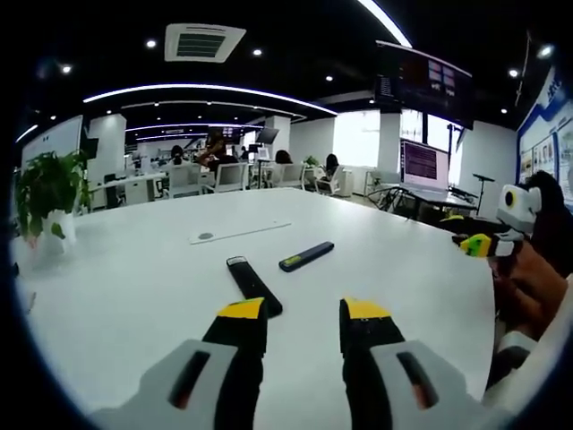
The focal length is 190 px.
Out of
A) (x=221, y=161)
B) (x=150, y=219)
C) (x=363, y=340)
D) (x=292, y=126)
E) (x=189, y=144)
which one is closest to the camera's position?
(x=363, y=340)

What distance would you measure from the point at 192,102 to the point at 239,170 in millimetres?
3580

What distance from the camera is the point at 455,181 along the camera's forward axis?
297.9cm

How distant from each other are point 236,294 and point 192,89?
4.97 metres

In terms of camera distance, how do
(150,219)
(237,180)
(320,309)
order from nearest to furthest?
1. (320,309)
2. (150,219)
3. (237,180)

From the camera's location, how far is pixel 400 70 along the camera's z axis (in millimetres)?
578

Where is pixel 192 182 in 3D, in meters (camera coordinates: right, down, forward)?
(-1.489, -0.488, 2.283)

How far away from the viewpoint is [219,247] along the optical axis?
0.39 metres

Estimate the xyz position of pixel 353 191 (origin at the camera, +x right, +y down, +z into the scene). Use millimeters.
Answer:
(1419, -697, 4858)

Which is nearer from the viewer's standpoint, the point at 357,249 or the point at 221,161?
the point at 357,249

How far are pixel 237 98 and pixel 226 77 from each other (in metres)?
1.44

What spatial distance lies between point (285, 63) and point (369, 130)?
287.4 cm

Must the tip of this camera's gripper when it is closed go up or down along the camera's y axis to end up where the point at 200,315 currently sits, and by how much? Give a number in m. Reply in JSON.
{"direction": "down", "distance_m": 0.079}

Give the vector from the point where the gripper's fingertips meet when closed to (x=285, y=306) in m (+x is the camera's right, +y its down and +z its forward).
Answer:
(-0.018, 0.072, 0.114)

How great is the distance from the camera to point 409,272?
1.051 ft

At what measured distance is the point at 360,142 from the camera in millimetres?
4669

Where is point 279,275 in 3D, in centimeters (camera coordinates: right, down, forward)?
(-3.5, 9.9, 30.9)

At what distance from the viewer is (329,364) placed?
0.15m

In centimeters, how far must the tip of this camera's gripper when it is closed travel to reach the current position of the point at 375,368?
8.5

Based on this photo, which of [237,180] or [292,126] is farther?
[292,126]

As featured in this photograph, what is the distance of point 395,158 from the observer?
13.266 ft

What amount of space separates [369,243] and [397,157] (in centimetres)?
445.4

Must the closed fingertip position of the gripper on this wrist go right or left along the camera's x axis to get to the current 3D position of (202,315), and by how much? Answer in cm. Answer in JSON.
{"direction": "left", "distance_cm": 12.5}

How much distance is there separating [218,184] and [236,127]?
4.675ft

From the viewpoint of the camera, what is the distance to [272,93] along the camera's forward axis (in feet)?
11.96

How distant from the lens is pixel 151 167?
12.807ft

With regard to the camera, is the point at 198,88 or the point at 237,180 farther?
the point at 198,88
